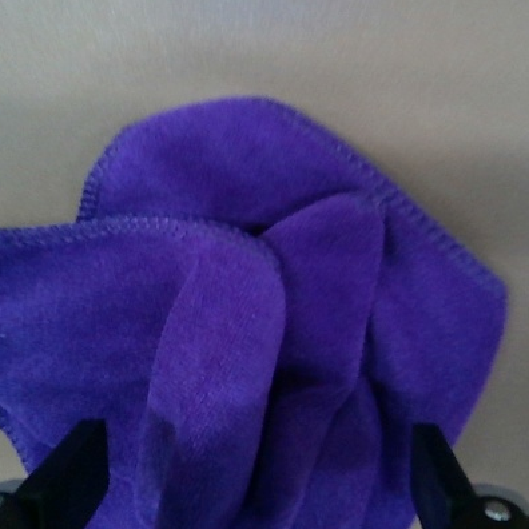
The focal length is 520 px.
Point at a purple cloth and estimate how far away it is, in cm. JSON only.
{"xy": [249, 303], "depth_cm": 14.9}
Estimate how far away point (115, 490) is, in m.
0.176
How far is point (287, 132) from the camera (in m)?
0.152
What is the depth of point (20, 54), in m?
0.160
